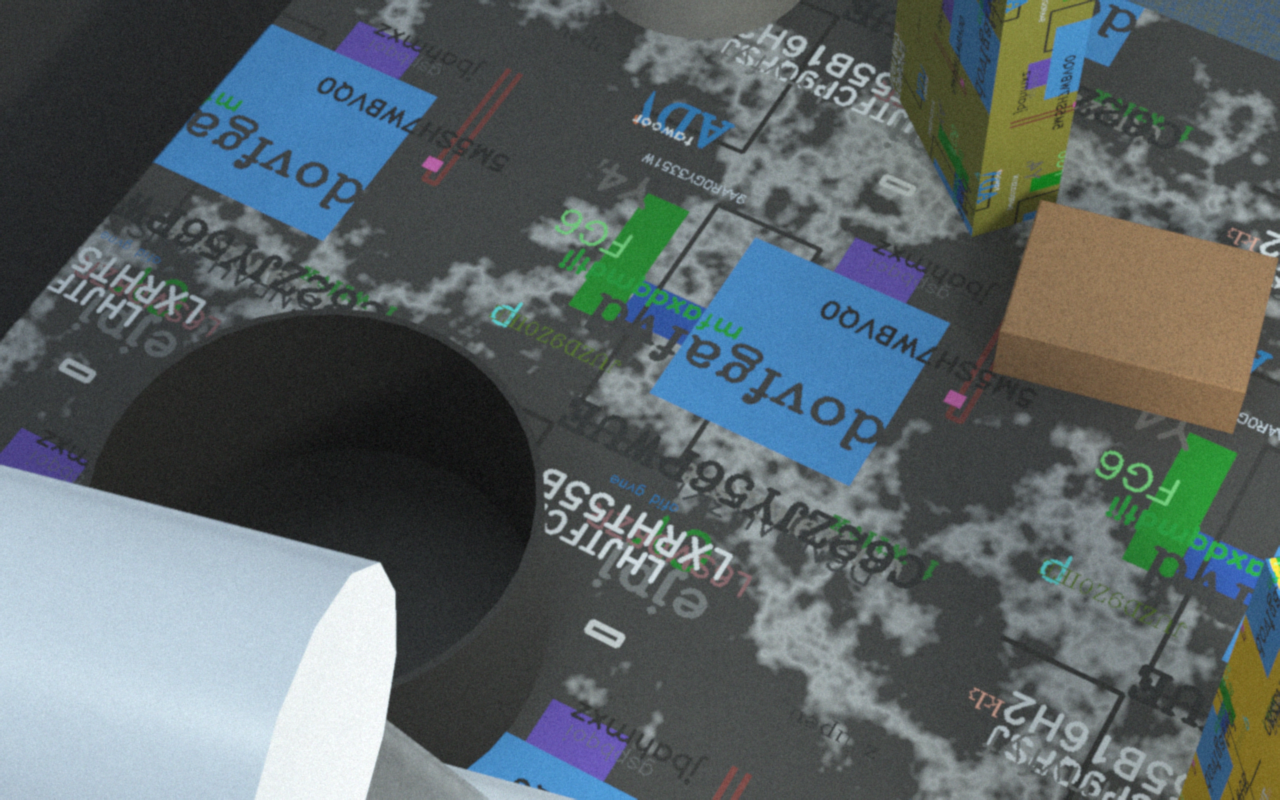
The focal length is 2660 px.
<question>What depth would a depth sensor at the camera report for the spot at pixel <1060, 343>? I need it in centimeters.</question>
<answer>107.8 centimeters</answer>
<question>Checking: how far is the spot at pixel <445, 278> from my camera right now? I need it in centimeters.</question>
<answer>113.9 centimeters</answer>
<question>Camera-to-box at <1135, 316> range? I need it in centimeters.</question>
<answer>108.5 centimeters</answer>
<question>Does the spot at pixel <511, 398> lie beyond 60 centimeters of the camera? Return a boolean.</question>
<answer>true</answer>
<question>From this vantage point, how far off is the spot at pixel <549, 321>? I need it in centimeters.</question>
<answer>112.6 centimeters</answer>
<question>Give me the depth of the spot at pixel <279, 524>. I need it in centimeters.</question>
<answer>106.7 centimeters</answer>
